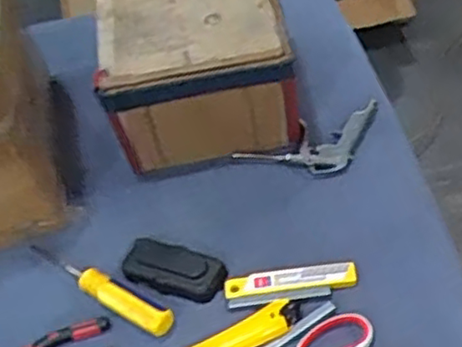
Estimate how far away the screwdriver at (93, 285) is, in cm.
67.4
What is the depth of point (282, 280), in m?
0.670
